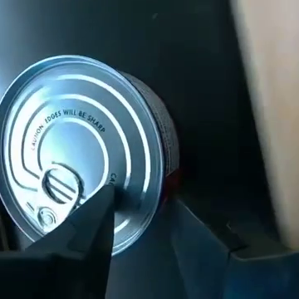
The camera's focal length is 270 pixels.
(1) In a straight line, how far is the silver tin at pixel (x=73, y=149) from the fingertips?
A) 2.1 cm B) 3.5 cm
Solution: B) 3.5 cm
